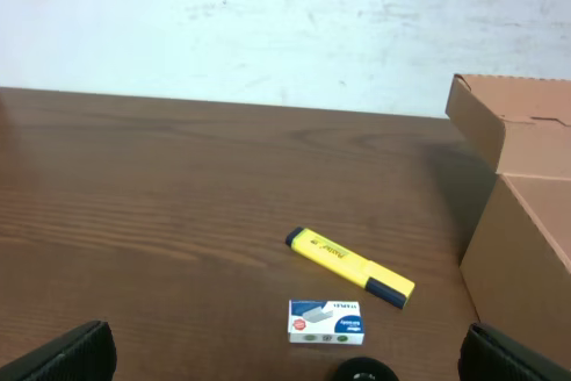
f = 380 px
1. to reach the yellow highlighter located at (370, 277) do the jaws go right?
Yes
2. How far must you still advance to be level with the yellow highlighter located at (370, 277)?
18.0 centimetres
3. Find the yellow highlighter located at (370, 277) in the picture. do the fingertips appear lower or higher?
Lower
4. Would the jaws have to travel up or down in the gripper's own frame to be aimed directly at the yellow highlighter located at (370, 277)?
Down
